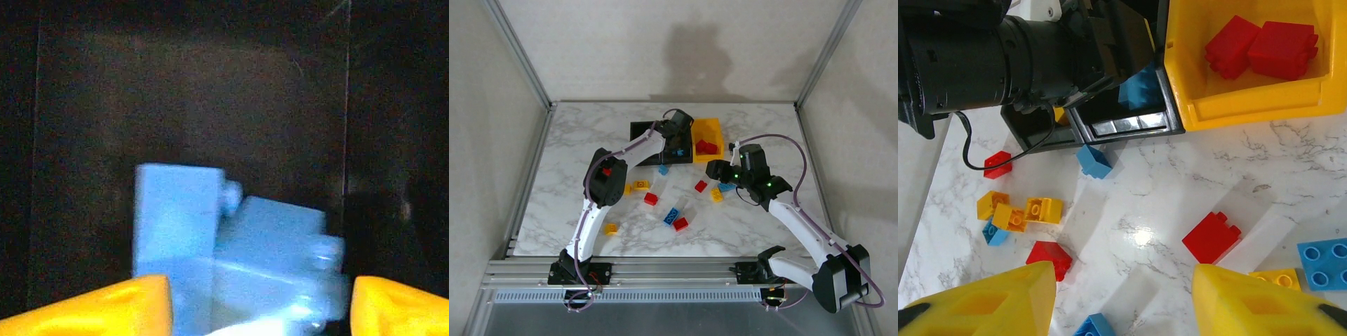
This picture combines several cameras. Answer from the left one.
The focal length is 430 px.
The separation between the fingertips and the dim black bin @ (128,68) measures 3.1 inches.
